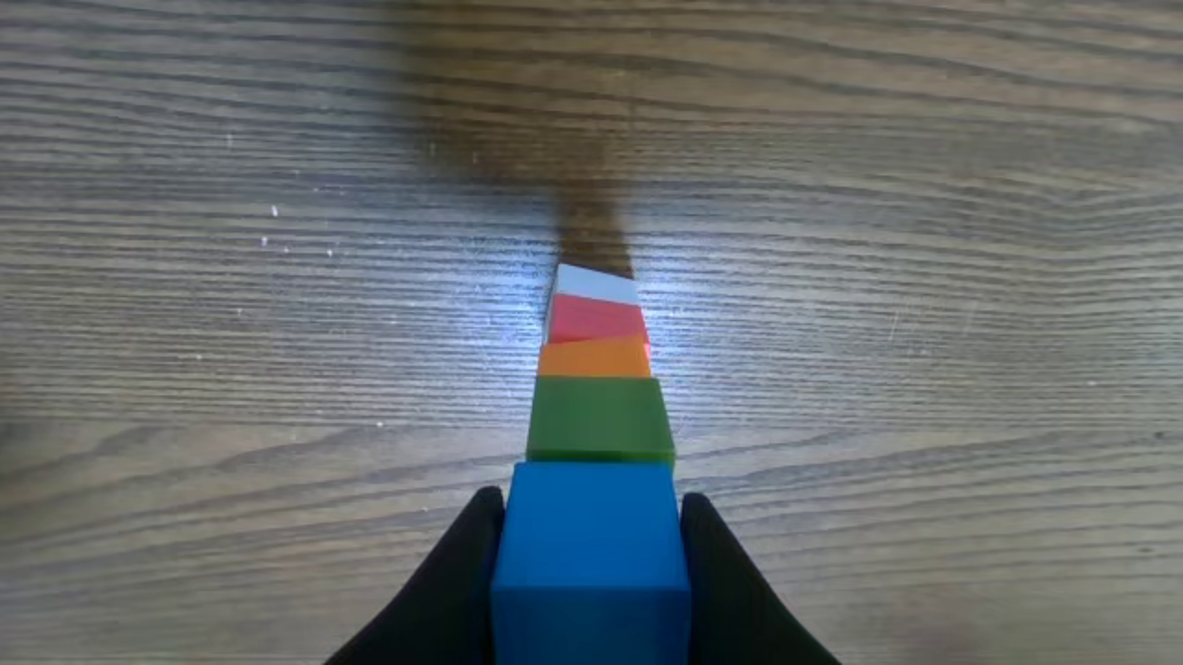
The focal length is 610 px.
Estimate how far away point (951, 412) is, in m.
0.225
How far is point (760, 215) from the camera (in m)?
0.192
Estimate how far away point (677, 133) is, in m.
0.181
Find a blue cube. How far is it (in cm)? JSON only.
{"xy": [588, 575], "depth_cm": 7.6}
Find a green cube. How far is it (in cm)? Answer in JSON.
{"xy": [597, 418], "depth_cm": 11.3}
